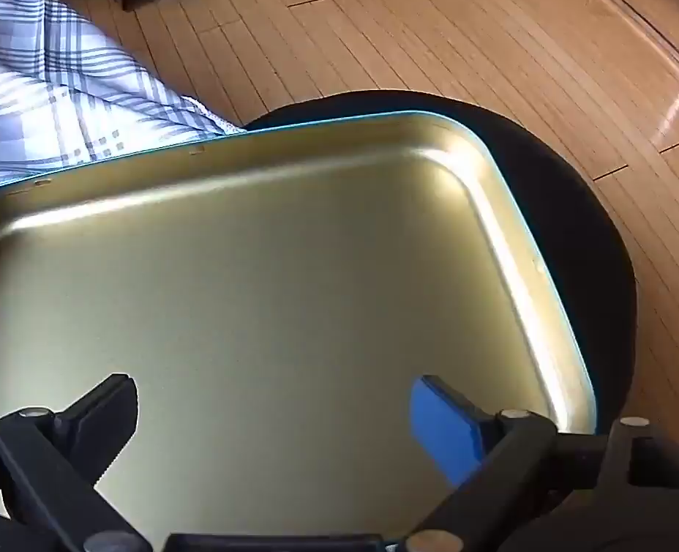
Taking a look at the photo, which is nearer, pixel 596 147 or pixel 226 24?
pixel 596 147

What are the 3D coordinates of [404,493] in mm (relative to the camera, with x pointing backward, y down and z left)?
(-221, 93, -29)

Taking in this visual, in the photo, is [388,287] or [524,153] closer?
[388,287]

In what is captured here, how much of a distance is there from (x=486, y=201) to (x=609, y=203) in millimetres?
602

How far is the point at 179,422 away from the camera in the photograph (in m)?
0.230

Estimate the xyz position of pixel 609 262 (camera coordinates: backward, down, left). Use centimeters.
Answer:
(-37.9, -0.9, -20.5)

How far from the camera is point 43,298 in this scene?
0.252 m

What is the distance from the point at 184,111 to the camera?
0.391 metres

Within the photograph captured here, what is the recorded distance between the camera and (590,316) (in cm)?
35.3

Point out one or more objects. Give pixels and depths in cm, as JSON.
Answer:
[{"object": "empty tin", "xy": [271, 304], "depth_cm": 25.9}]

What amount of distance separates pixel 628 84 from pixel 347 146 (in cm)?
89.3

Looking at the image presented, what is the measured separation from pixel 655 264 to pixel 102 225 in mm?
761

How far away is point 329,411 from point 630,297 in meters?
0.262

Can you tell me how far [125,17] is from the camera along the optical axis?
96.0 cm

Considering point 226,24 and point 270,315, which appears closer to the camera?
point 270,315

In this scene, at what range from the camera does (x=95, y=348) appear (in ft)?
0.796

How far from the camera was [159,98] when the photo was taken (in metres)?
0.423

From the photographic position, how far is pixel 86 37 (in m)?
0.451
